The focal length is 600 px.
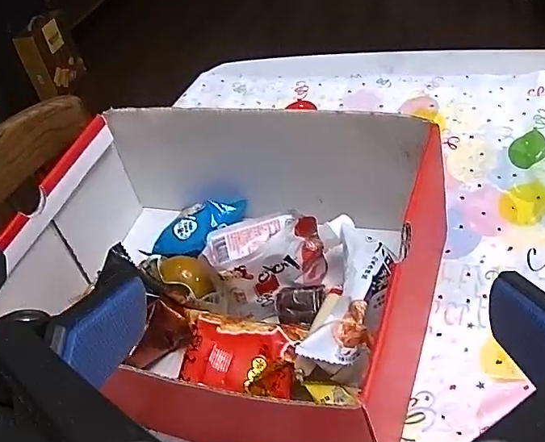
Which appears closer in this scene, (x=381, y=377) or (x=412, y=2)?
(x=381, y=377)

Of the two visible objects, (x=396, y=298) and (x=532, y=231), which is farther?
(x=532, y=231)

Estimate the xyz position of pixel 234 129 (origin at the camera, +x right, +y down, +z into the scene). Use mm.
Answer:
(-29, -68, 448)

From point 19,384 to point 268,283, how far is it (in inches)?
13.11

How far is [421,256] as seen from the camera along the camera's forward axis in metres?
0.35

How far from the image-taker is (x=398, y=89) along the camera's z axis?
592mm

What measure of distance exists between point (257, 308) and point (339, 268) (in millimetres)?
70

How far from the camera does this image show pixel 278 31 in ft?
7.60

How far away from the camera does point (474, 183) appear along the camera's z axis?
0.47 m

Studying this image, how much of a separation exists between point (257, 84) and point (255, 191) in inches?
8.65

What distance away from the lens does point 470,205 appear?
0.46 m

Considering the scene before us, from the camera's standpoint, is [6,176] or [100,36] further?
[100,36]

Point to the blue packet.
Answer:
(196, 223)

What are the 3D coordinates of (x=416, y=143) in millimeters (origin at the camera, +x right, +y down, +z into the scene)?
(95, -51, 393)

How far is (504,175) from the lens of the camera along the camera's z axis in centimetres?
47.1

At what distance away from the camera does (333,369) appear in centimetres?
33.3

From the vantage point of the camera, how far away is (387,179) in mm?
424

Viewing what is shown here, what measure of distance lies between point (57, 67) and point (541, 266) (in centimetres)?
221.3
